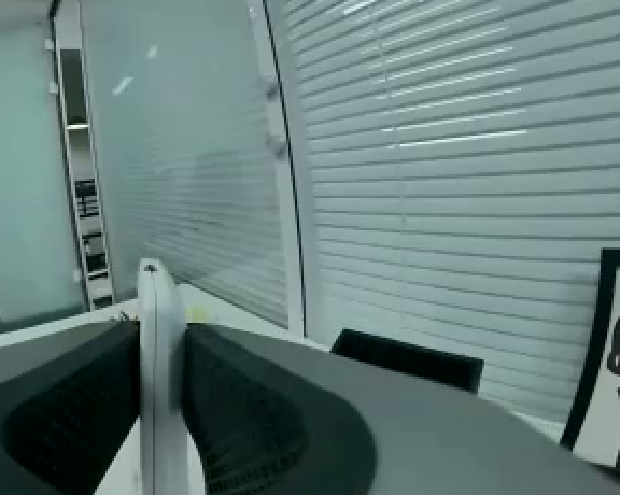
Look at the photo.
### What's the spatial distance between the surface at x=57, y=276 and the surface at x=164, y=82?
approximately 77.3 inches

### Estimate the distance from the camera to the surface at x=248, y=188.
approximately 24.0 inches

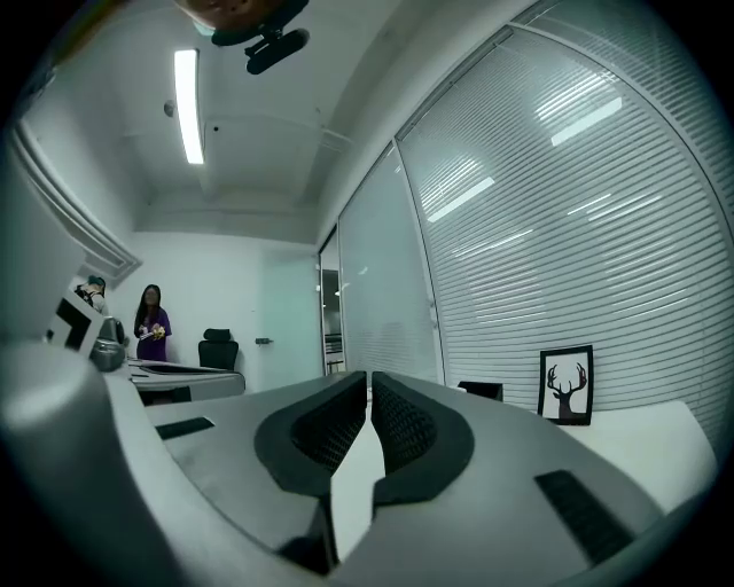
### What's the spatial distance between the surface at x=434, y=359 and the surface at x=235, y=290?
approximately 99.3 inches

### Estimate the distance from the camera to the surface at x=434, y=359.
approximately 29.4 inches

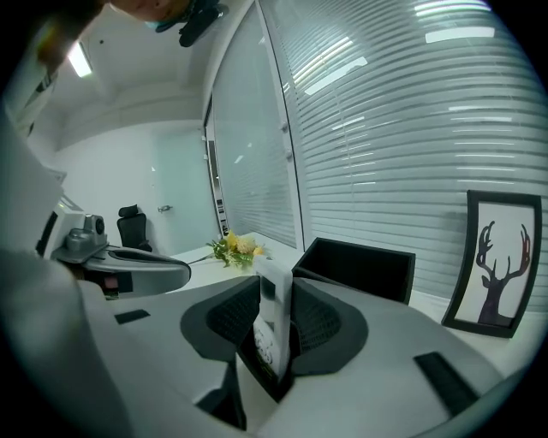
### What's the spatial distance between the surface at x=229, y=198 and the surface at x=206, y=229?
approximately 51.8 inches

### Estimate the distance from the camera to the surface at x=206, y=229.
approximately 82.9 inches

